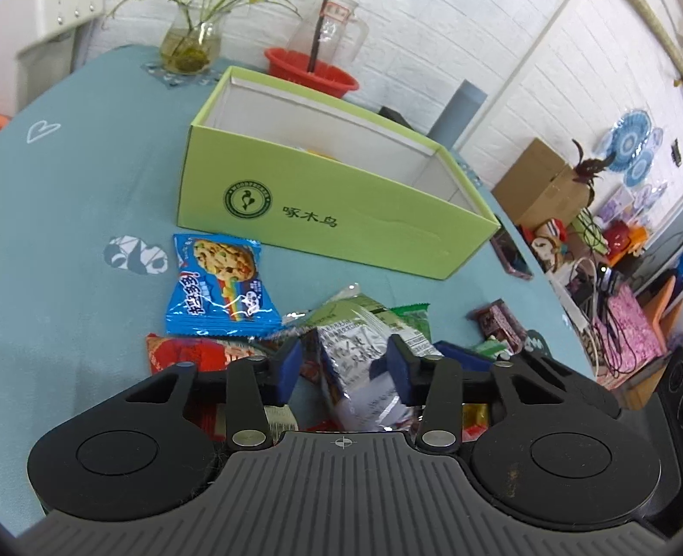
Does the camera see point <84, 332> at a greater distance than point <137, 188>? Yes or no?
no
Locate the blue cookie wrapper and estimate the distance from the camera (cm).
<220, 283>, 19.2 cm
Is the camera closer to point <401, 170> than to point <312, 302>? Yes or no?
no
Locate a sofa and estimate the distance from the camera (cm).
not in frame
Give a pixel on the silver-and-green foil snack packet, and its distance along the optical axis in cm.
<363, 357>, 14.8 cm
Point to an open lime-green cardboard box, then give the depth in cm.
<341, 201>, 23.9 cm
